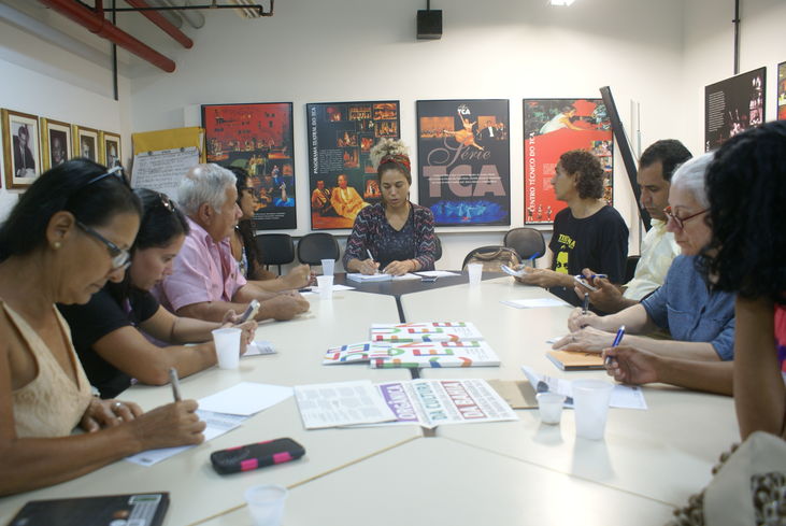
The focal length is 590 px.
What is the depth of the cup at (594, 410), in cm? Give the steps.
Endpoints: (593, 380), (586, 439)
Real span ≈ 9.8 cm
Apparent span = √((593 - 586)² + (439 - 380)²) = 59 px
Distance = focal length × real span / apparent span = 590 × 9.8 / 59 = 98.0 cm
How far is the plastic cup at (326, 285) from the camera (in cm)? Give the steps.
Endpoints: (324, 275), (324, 299)
Real span ≈ 9.7 cm
Apparent span = 299 - 275 = 24 px
Distance = focal length × real span / apparent span = 590 × 9.7 / 24 = 238.5 cm
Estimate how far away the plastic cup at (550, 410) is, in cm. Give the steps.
Endpoints: (550, 392), (550, 425)
Real span ≈ 5.8 cm
Apparent span = 425 - 392 = 33 px
Distance = focal length × real span / apparent span = 590 × 5.8 / 33 = 103.7 cm
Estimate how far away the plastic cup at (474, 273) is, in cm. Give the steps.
Endpoints: (474, 262), (474, 285)
Real span ≈ 9.9 cm
Apparent span = 285 - 262 = 23 px
Distance = focal length × real span / apparent span = 590 × 9.9 / 23 = 254.0 cm
